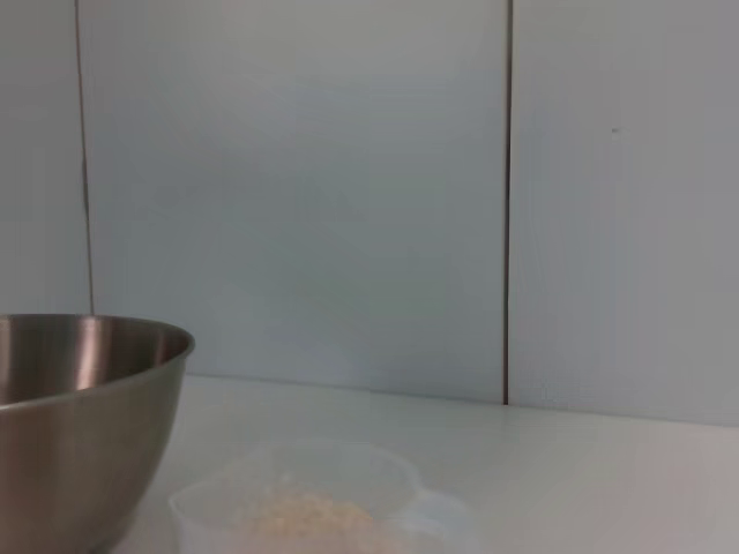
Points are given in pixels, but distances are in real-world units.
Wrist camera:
| straight-line distance point [490, 324] to point [224, 342] | 24 centimeters |
| distance from camera to point [258, 178] | 59 centimeters |
| estimated depth of point [330, 264] | 57 centimeters |
| more remote of point [576, 218] and point [8, 293] | point [8, 293] |
| d(point [576, 218], point [8, 293]) | 56 centimeters |
| measured distance point [455, 488] to point [258, 178] | 31 centimeters |
| point [490, 324] range from camera | 54 centimeters |
